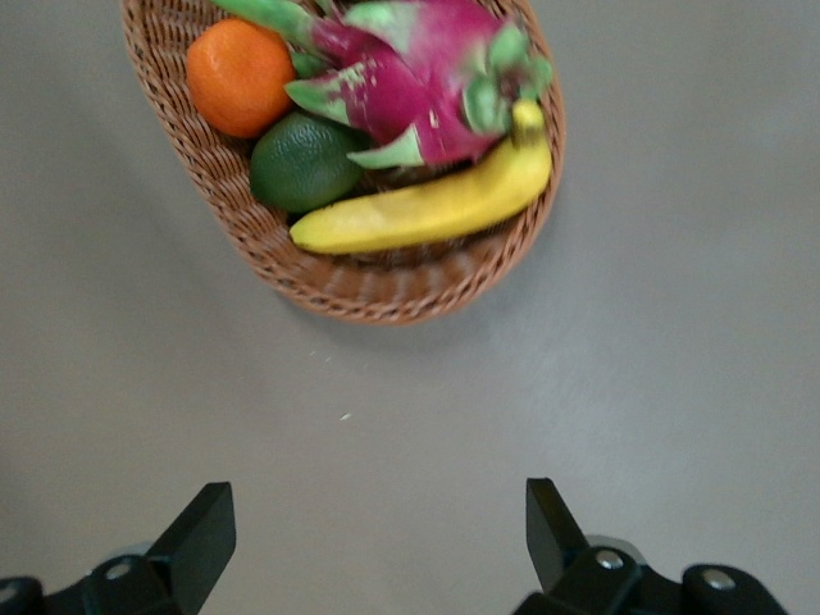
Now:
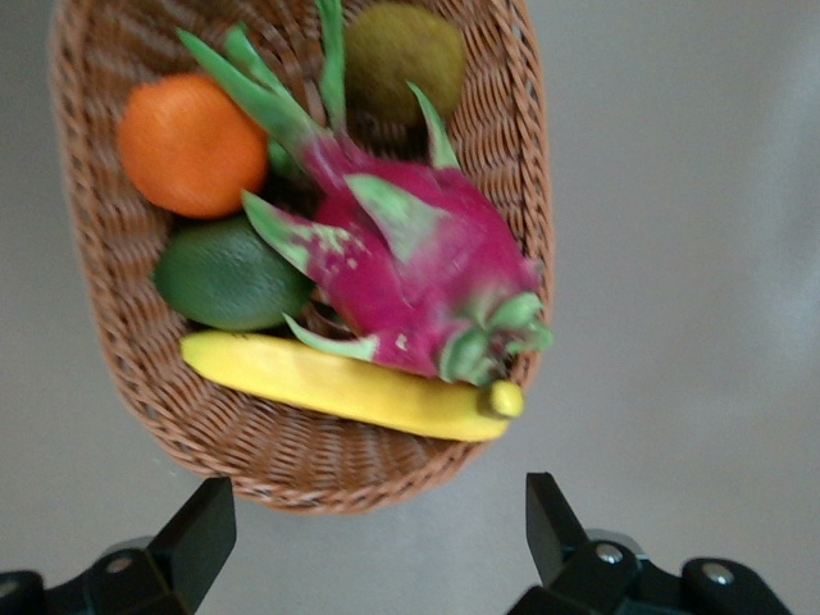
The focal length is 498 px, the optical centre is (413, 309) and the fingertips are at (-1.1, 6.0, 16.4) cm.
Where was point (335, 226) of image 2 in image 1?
[352, 64]
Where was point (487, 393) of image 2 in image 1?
[513, 123]
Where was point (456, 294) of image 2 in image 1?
[455, 56]
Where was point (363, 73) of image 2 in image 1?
out of view
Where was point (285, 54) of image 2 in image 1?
out of view
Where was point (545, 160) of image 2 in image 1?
out of view
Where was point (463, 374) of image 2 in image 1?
[490, 123]
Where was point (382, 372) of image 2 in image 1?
[442, 181]
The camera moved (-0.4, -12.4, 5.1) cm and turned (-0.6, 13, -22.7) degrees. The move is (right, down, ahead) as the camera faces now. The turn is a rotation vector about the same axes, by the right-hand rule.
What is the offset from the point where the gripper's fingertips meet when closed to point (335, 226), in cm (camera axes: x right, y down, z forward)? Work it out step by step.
Match in image 1: (352, 64)
Lens distortion: small
With the camera's turn undone = (352, 64) rotated by (0.6, -13, 22.7) degrees = (342, 22)
Disparity in y = 22 − 226 = -204 px
Pixels from centre = 22 − 309 = -287 px
Depth = (focal length × move down − pixels from centre × move ahead) ÷ disparity = (498 × (-12.4) − (-287) × 5.1) ÷ (-204) = (-6175.2 − (-1463.7)) ÷ (-204) = -4711.5 ÷ (-204) = 23.1 cm
Right of the camera = (x − centre x) × depth ÷ focal length = (335 − 413) × 23.1 ÷ 498 = -3.6 cm
Down from the camera = (y − centre y) × depth ÷ focal length = (226 − 309) × 23.1 ÷ 498 = -3.9 cm
From the fingertips = (right, down, depth) − fingertips = (-3.6, -3.9, 23.1) − (-1.1, 6.0, 16.4) = (-2.5, -9.9, 6.7) cm
Is that point where the fingertips would close? no
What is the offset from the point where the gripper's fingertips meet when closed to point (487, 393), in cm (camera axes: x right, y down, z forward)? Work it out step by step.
Match in image 1: (513, 123)
Lens distortion: small
With the camera's turn undone = (513, 123) rotated by (0.6, -13, 22.7) degrees = (464, 153)
Disparity in y = 153 − 393 = -240 px
Pixels from centre = 153 − 309 = -156 px
Depth = (focal length × move down − pixels from centre × move ahead) ÷ disparity = (498 × (-12.4) − (-156) × 5.1) ÷ (-240) = (-6175.2 − (-795.6)) ÷ (-240) = -5379.6 ÷ (-240) = 22.4 cm
Right of the camera = (x − centre x) × depth ÷ focal length = (487 − 413) × 22.4 ÷ 498 = 3.3 cm
Down from the camera = (y − centre y) × depth ÷ focal length = (393 − 309) × 22.4 ÷ 498 = 3.8 cm
From the fingertips = (right, down, depth) − fingertips = (3.3, 3.8, 22.4) − (-1.1, 6.0, 16.4) = (4.4, -2.2, 6.0) cm
Is that point where the fingertips would close? no
